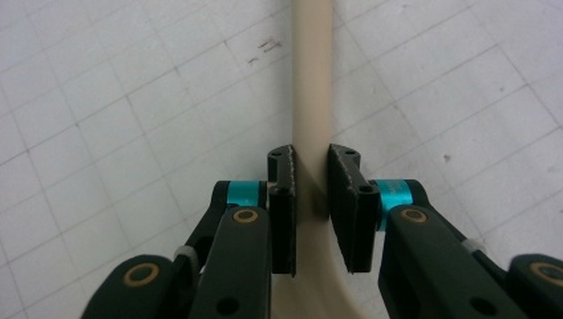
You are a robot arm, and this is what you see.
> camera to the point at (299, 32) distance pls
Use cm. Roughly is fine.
About 10 cm
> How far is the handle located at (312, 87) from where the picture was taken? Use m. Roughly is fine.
About 0.10 m
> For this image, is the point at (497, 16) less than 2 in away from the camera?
No
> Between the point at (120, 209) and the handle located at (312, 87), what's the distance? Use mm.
About 89 mm
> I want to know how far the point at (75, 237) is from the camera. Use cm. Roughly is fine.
About 11 cm
